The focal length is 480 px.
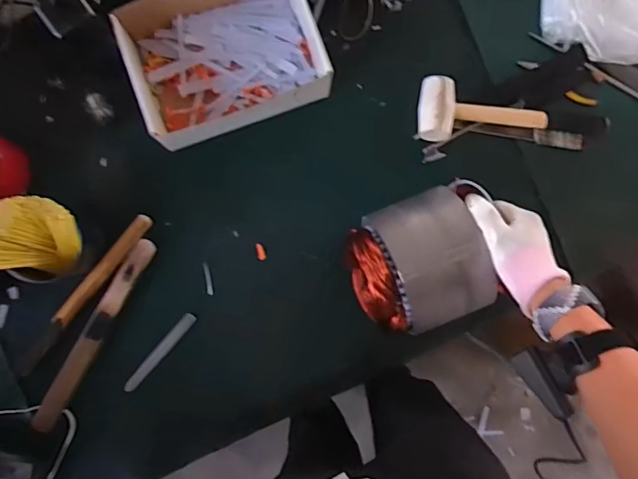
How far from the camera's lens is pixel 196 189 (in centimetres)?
64.3

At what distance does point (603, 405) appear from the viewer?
1.343ft

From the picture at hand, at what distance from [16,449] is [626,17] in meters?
1.019

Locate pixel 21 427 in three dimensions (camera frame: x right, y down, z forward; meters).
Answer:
(-0.400, 0.253, 0.639)

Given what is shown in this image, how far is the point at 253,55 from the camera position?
0.658 meters

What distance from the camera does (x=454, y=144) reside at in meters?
0.687

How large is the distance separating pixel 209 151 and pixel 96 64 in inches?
7.32

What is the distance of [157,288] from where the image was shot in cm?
64.6

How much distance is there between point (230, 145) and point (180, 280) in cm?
19.6

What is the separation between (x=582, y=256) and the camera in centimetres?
72.3

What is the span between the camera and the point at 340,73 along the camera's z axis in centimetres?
68.2

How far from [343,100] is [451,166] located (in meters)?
0.183

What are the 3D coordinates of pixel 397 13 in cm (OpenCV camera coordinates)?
(11.4, -32.8, 69.5)

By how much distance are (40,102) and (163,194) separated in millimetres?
212

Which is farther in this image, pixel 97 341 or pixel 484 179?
pixel 484 179

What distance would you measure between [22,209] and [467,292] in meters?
0.529

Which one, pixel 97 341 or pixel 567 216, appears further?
pixel 567 216

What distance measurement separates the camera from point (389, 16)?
694mm

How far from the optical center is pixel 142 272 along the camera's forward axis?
649 millimetres

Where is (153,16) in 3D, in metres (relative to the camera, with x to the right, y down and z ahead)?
(-0.220, -0.295, 0.631)
